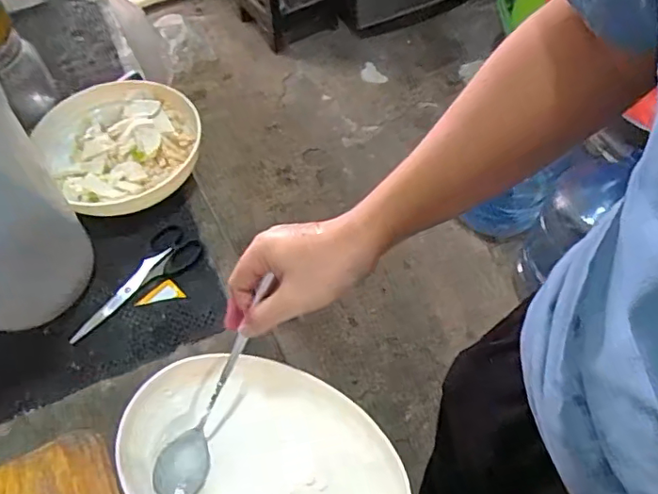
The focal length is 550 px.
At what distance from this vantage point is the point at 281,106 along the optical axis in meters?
1.883

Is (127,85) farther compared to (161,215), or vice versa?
(127,85)

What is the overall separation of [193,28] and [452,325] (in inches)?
55.84

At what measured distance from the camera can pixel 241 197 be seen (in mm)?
1653

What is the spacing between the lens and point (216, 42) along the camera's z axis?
6.581 feet

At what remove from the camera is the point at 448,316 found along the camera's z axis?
1.403m

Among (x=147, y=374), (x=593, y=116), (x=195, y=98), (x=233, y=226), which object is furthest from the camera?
(x=195, y=98)

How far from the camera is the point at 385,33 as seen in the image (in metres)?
2.087

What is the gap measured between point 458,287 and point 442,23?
1206 millimetres

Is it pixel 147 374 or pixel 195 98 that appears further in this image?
pixel 195 98

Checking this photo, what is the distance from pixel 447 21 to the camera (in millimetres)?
2136

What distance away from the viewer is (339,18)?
2158mm

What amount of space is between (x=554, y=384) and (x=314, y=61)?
5.874 ft

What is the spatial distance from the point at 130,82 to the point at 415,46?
1608 millimetres

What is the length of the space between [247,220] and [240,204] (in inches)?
2.22

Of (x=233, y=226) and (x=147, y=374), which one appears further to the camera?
(x=233, y=226)

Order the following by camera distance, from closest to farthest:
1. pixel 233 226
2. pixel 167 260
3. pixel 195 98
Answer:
pixel 167 260 → pixel 233 226 → pixel 195 98

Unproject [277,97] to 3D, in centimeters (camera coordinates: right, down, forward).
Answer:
(-18.0, -51.9, 190.4)

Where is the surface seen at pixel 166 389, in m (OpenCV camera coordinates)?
(-0.137, 0.120, 0.461)

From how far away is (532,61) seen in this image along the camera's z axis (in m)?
0.369

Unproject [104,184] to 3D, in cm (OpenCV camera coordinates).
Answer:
(-24.6, -6.9, 60.1)

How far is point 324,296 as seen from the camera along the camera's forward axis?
41.0cm

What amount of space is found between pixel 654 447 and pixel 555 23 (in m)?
0.262
